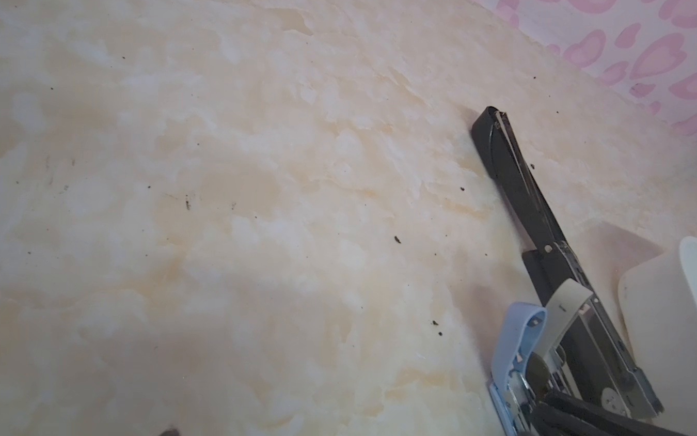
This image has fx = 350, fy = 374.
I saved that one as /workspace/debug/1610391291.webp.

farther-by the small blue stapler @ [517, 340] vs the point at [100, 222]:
1.2 inches
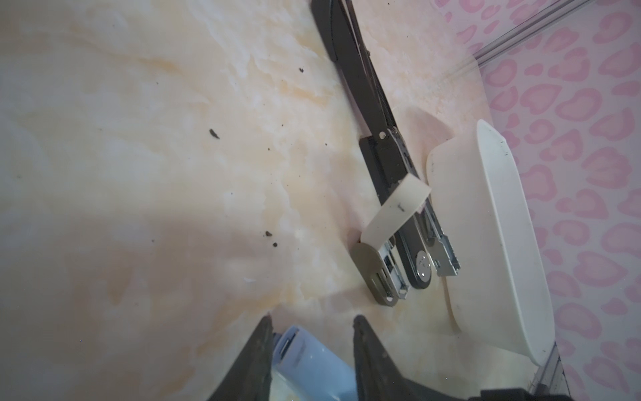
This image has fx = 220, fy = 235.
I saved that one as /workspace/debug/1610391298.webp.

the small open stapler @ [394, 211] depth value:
5.3 inches
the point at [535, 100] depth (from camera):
23.4 inches
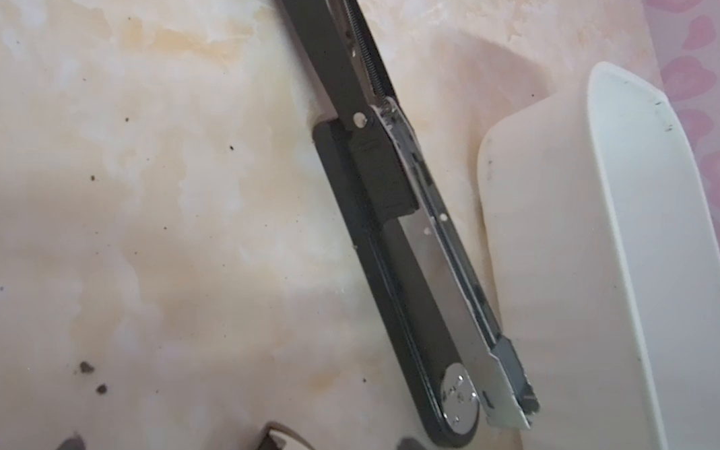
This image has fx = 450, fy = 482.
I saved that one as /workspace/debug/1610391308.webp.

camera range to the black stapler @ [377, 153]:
7.7 inches
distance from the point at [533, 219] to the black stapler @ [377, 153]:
4.2 inches
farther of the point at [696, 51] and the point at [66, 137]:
The point at [696, 51]
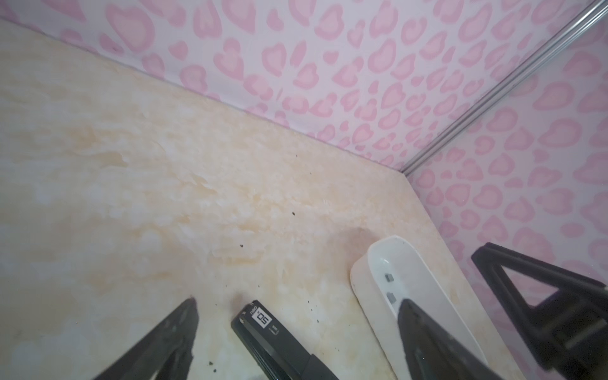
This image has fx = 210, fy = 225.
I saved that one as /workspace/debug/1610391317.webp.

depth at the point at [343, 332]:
12.5 inches
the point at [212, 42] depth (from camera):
17.0 inches
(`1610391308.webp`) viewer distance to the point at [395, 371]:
8.5 inches
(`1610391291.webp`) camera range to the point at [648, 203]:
19.0 inches
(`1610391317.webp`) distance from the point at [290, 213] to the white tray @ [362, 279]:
6.4 inches
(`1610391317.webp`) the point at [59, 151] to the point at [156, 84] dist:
8.5 inches
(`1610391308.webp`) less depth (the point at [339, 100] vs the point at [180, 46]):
The point at [180, 46]
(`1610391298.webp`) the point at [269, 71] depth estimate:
6.5 inches
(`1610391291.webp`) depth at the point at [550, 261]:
11.9 inches
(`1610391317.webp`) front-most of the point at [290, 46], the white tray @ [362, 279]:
The white tray @ [362, 279]
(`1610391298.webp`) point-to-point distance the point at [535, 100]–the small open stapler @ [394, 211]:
29.8 inches
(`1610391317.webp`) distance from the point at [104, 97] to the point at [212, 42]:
8.6 inches
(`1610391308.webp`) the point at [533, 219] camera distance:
10.3 inches
